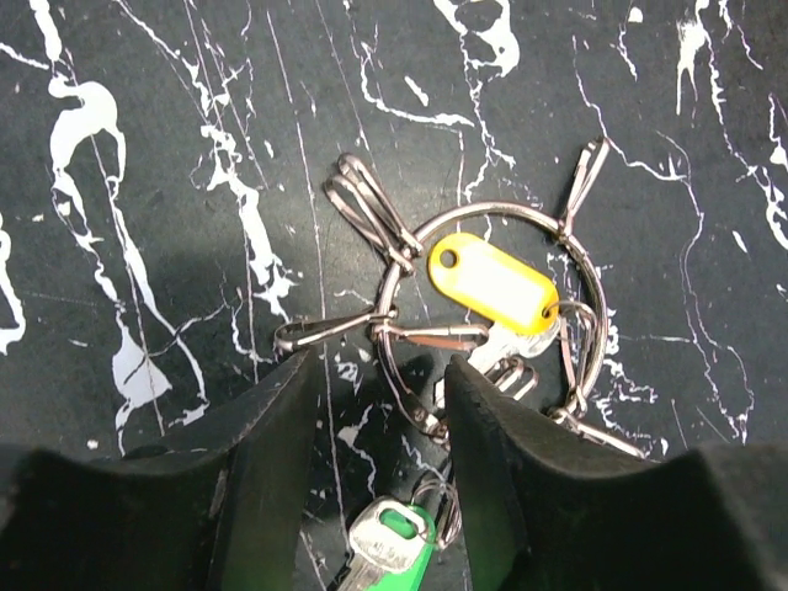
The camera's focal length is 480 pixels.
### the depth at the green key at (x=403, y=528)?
about 15.6 centimetres

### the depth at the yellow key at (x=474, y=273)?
about 15.9 centimetres

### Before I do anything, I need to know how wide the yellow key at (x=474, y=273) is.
about 2.1 centimetres

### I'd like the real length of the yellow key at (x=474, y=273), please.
about 4.9 centimetres

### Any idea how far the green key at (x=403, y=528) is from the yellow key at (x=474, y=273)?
about 8.6 centimetres

